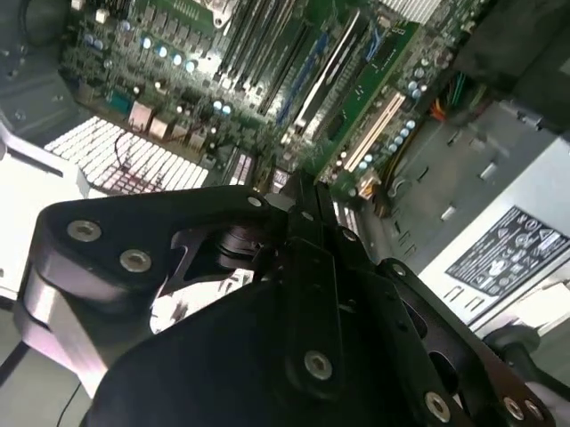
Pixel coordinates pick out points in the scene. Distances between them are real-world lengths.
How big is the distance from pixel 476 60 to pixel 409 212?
0.124m

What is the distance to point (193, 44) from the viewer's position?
30.9cm

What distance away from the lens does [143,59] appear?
0.321 m

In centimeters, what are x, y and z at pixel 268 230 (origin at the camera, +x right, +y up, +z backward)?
(-0.5, -0.7, -11.7)

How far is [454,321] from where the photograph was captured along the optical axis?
0.347ft

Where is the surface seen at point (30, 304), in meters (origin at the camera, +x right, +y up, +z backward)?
(-0.056, -0.021, -0.077)

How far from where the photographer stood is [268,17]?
0.296m

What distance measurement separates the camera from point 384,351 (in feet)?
0.257

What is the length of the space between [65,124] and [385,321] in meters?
0.296

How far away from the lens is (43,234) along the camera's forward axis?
0.069 m

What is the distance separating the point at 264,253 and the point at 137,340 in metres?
0.055

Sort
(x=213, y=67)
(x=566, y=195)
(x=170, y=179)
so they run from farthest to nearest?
(x=213, y=67) > (x=170, y=179) > (x=566, y=195)

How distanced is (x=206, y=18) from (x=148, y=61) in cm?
6.8

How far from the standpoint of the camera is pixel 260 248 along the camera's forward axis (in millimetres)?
118

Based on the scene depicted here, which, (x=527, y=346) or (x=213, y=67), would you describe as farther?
(x=527, y=346)

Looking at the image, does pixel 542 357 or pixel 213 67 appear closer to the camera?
pixel 213 67

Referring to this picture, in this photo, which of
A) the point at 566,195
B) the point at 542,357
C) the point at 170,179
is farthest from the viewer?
the point at 542,357

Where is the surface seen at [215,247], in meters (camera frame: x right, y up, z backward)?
(-0.022, -0.012, -0.112)

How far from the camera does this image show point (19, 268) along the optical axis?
1.636ft

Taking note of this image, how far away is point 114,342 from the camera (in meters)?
0.067

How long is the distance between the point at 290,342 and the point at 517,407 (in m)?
0.059

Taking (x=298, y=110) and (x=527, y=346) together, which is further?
(x=527, y=346)

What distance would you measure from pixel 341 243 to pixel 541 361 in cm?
61.2
